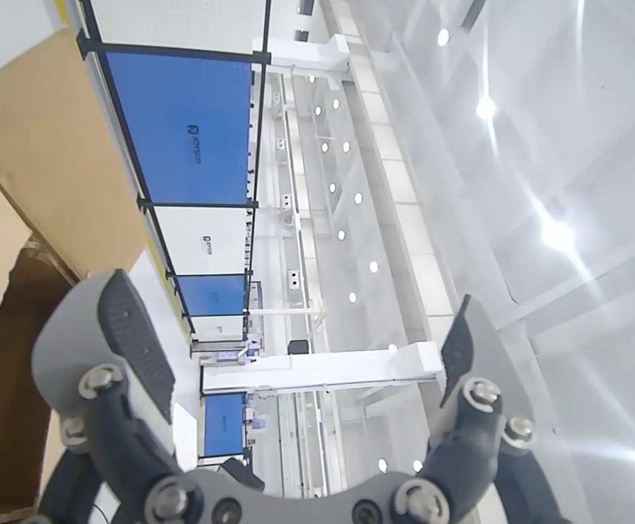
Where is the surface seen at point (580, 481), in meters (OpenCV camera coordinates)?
(2.996, 2.483, 3.591)

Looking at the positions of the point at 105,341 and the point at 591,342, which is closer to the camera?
the point at 105,341

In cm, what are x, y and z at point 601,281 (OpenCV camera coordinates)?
(302.4, 21.2, 358.2)

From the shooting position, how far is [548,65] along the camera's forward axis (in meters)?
3.860

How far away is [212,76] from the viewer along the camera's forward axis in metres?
2.245

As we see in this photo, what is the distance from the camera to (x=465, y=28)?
4836 mm

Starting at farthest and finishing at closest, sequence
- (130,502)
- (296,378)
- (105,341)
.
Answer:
1. (296,378)
2. (105,341)
3. (130,502)

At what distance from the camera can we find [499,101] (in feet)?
14.755

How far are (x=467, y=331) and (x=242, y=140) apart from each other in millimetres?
2898

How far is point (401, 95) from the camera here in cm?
606.6

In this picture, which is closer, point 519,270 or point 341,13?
point 519,270

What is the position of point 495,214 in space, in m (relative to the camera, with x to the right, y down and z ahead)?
(2.388, -0.629, 4.644)

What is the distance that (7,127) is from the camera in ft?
0.746

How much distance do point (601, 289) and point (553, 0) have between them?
3235mm

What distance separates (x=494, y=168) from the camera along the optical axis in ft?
15.183

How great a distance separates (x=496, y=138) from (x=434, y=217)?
144.4cm

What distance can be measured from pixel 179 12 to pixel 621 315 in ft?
15.250

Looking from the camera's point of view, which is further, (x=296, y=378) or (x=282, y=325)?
(x=282, y=325)

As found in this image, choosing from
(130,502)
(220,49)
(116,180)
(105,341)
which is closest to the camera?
(130,502)

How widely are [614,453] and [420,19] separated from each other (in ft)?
21.303

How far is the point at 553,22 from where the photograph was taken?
3737 millimetres

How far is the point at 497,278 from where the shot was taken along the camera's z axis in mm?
4618

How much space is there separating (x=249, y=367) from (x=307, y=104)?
624.3cm
